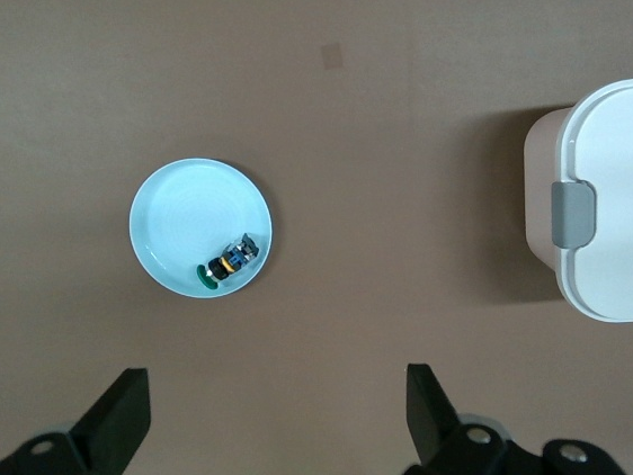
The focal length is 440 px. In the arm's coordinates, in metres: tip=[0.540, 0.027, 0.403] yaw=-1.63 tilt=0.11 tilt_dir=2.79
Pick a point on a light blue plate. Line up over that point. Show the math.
Light blue plate: at (196, 205)
Where the gripper would land: (311, 195)
Gap right in the image ≈ -0.151 m
Gap up in the image ≈ -0.010 m
Image right, in the arm's axes = (cos(yaw), sin(yaw)) = (cos(-1.63), sin(-1.63)) = (-0.059, -0.998)
Image up, in the arm's axes = (-sin(yaw), cos(yaw)) = (0.998, -0.059)
Move = gap right × image right + gap up × image up = -0.151 × (-0.059, -0.998) + (-0.010) × (0.998, -0.059) = (-0.001, 0.151) m
Goal = tip + move = (0.540, 0.027) + (-0.001, 0.151) = (0.539, 0.178) m
Distance to move = √((-0.001)² + 0.151²) = 0.151 m
Lined up to begin with (within 0.02 m)? 0.151 ≥ 0.02, so no
